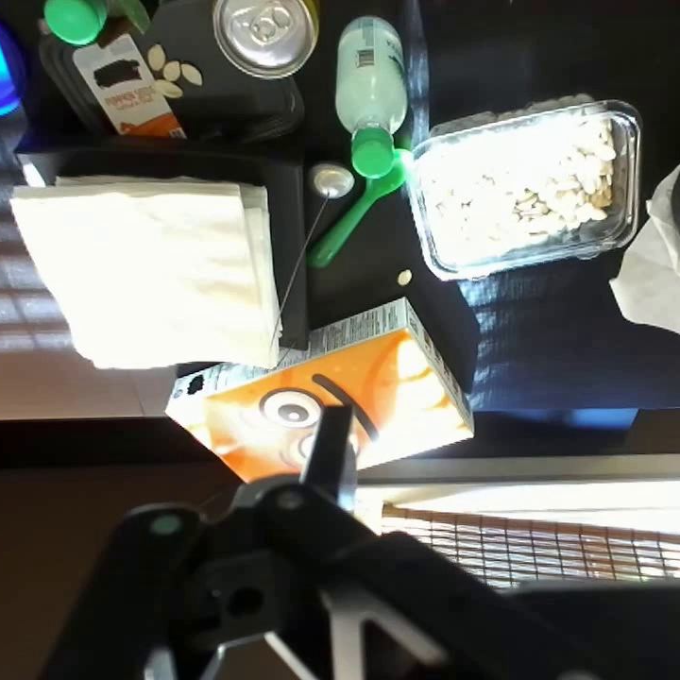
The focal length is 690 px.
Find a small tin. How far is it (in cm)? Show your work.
Pixel: (265, 29)
Edge pixels: (216, 39), (315, 39)
Size in the image = 315 - 216 = 99 px
Actual size ~ 5.5 cm
Depth = focal length * actual size / size in the image = 690 * 5.5 / 99 = 38.3 cm
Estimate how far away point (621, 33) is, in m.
0.542
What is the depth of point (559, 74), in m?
0.564
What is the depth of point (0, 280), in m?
0.690
